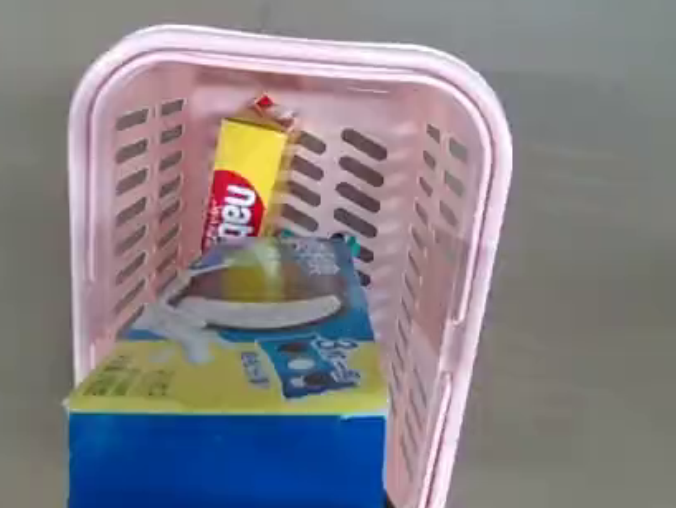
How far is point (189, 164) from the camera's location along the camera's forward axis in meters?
0.432

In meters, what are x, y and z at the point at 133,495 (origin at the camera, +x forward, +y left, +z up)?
(0.117, 0.038, -0.045)

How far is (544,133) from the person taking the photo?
0.432 m

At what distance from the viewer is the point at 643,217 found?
0.449 metres

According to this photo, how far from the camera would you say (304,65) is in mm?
271

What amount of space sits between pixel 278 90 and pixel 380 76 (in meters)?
0.162

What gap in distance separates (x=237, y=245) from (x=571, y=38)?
0.271 m

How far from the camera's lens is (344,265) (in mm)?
243

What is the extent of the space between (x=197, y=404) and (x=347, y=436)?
0.093ft

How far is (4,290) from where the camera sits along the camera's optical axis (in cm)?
47.0

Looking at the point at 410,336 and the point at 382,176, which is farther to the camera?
the point at 382,176

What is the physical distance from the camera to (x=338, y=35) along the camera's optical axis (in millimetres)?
412

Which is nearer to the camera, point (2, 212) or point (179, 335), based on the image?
point (179, 335)

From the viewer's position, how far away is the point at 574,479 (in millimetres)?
516

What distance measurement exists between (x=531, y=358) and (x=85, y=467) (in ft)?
1.361

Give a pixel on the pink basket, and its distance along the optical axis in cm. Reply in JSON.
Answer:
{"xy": [490, 166], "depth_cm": 28.5}

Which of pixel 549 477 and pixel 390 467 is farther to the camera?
pixel 549 477

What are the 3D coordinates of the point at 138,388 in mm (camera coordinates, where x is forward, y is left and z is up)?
(124, 40, -27)
